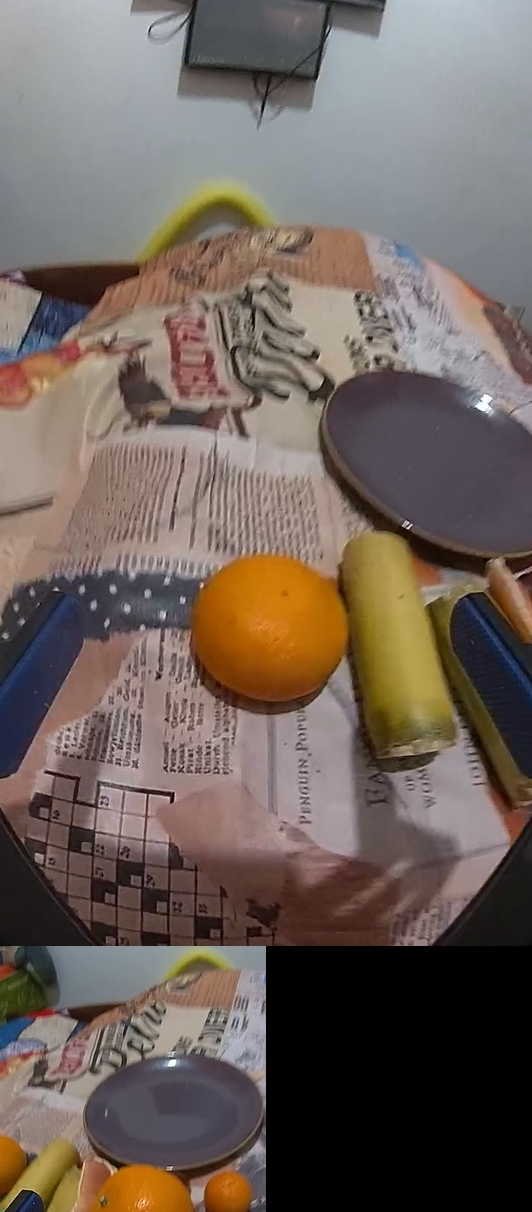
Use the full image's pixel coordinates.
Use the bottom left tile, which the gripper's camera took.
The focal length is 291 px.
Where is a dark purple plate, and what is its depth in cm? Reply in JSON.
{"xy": [174, 1113], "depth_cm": 32.1}
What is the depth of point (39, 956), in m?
1.400
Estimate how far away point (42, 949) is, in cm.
138.6
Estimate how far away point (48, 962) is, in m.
1.447
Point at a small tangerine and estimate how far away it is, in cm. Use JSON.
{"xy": [227, 1195], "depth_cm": 20.3}
